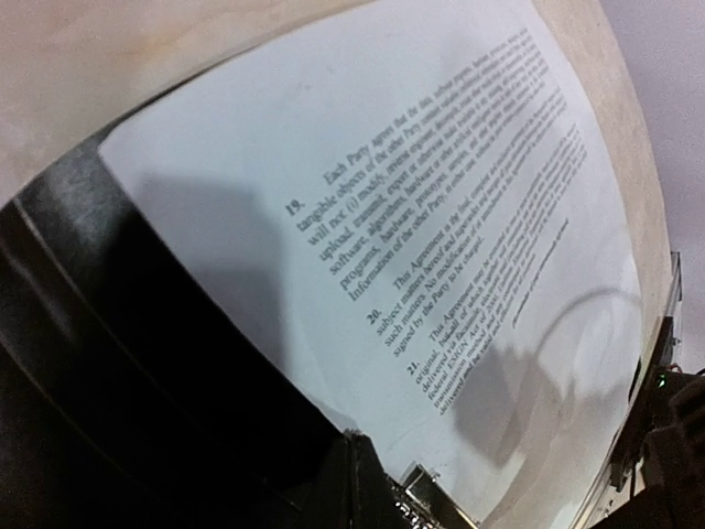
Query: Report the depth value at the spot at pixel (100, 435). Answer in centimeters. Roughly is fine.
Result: 6 cm or so.
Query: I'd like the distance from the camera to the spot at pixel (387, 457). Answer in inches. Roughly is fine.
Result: 4 in from the camera.
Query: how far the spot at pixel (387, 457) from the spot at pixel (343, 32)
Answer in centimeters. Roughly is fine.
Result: Estimated: 13 cm.
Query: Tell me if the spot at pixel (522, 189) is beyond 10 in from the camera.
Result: no
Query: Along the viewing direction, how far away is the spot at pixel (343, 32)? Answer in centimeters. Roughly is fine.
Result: 10 cm from the camera.
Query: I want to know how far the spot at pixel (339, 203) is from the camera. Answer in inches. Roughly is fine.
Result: About 4 in.
